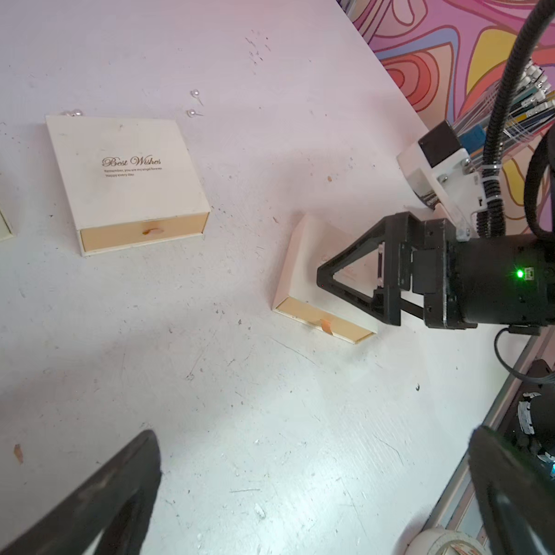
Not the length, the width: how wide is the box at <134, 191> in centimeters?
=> Roughly 9.0 cm
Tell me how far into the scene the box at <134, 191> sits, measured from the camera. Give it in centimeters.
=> Roughly 22.8 cm
